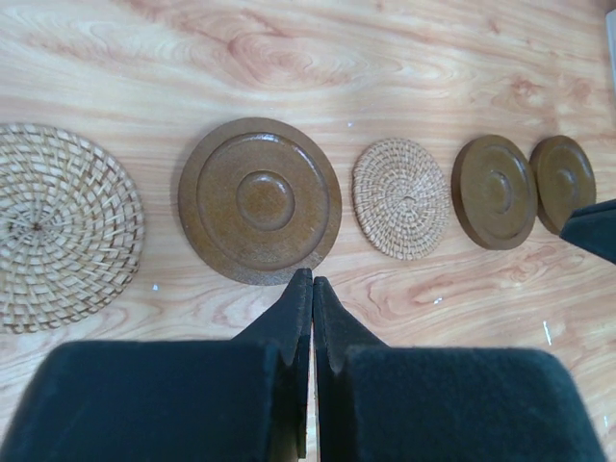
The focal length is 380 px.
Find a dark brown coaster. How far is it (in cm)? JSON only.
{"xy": [260, 201], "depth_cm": 24.5}
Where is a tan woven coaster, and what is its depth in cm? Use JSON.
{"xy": [71, 212], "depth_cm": 19.9}
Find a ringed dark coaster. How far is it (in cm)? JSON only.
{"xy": [559, 161], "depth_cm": 40.3}
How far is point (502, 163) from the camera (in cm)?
35.8
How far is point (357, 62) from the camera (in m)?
0.299
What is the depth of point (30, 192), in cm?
19.1
